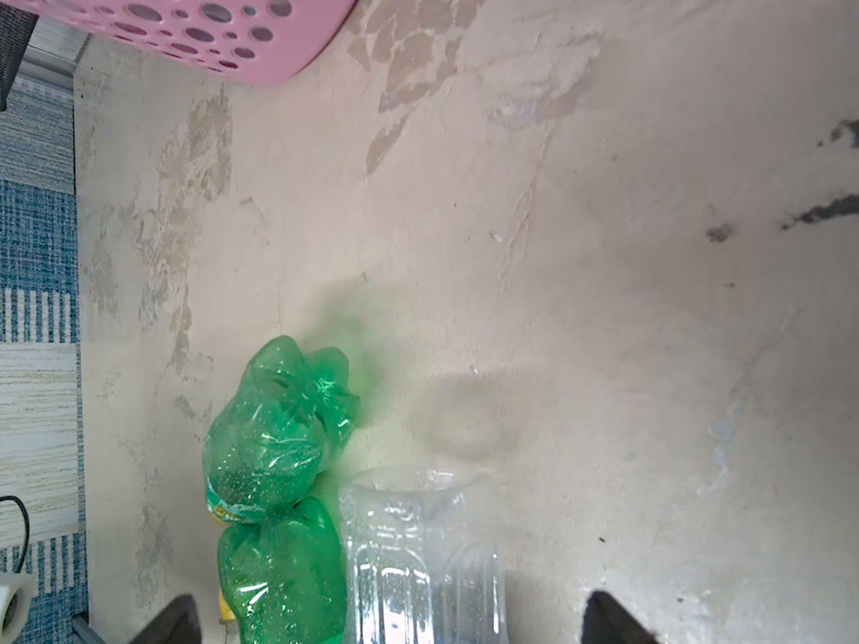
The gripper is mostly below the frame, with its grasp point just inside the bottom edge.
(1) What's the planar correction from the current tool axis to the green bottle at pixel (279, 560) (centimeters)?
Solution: Left 5.2 centimeters, then down 10.0 centimeters.
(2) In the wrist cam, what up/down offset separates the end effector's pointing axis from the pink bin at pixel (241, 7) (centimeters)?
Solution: Up 12.5 centimeters.
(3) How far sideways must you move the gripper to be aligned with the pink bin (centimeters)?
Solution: Left 6.7 centimeters.
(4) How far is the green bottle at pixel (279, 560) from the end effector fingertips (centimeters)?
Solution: About 15.2 centimeters.
